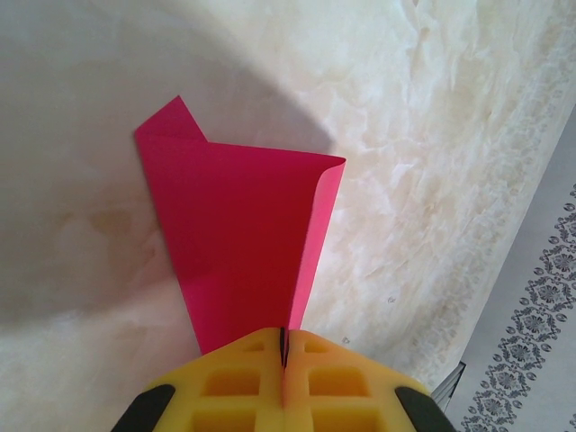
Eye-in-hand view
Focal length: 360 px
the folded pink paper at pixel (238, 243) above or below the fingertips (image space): above
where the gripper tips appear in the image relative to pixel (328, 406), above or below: above
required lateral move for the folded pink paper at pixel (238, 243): left
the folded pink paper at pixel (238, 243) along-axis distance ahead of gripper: 21 mm
